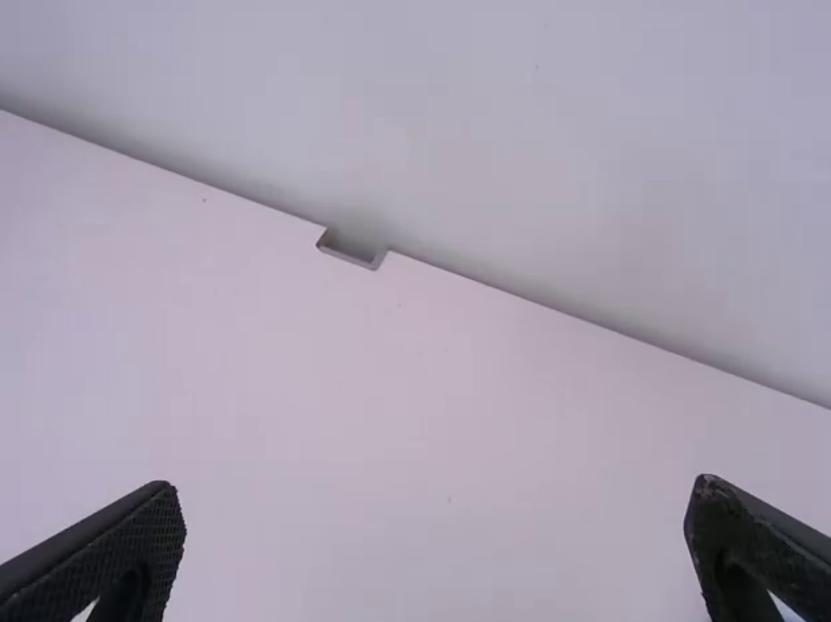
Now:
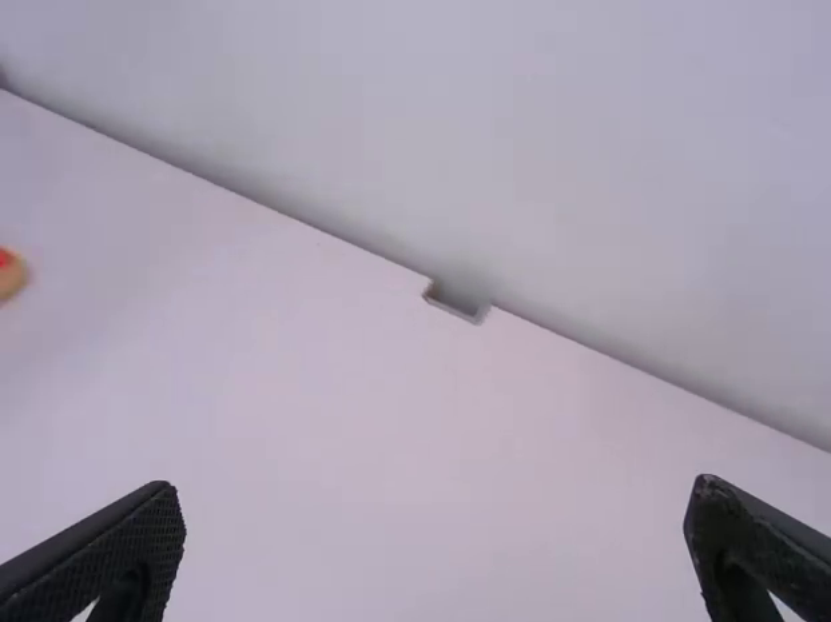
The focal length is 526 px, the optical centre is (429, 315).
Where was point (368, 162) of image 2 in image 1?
[242, 102]
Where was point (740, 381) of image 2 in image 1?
[629, 305]
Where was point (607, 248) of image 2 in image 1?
[496, 183]
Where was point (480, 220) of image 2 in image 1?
[368, 161]
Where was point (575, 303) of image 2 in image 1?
[470, 242]
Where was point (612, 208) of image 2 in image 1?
[498, 141]
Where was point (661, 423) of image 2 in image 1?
[559, 352]
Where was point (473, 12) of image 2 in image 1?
out of view
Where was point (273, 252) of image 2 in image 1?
[146, 209]
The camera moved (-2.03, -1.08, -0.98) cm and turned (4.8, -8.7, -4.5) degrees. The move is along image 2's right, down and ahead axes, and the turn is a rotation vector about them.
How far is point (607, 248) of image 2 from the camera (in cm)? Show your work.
In image 1: (496, 183)
Lens distortion: small
Corrected for the turn = (496, 183) rotated by (-4.8, 8.7, 4.5) degrees = (586, 234)
Disparity in x = 586 − 607 = -21 px
Pixels from centre = 586 − 429 = 157 px
Depth = (focal length × move right − pixels from centre × move ahead) ÷ disparity = (526 × (-2.03) − 157 × (-0.98)) ÷ (-21) = (-1067.78 − (-153.86)) ÷ (-21) = -913.92 ÷ (-21) = 43.5 cm
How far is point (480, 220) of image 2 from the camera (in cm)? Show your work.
In image 1: (368, 161)
Lens distortion: small
Corrected for the turn = (368, 161) rotated by (-4.8, 8.7, 4.5) degrees = (459, 207)
Disparity in x = 459 − 480 = -21 px
Pixels from centre = 459 − 429 = 30 px
Depth = (focal length × move right − pixels from centre × move ahead) ÷ disparity = (526 × (-2.03) − 30 × (-0.98)) ÷ (-21) = (-1067.78 − (-29.4)) ÷ (-21) = -1038.38 ÷ (-21) = 49.4 cm
